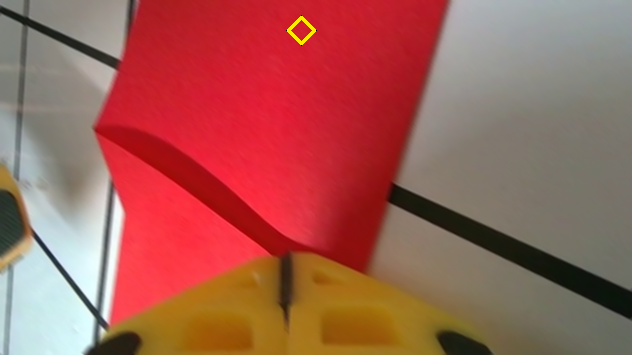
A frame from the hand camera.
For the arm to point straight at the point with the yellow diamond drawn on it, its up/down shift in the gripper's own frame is 0.040 m up.
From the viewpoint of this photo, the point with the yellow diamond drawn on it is 0.107 m away.
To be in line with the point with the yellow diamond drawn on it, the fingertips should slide 0.003 m right.
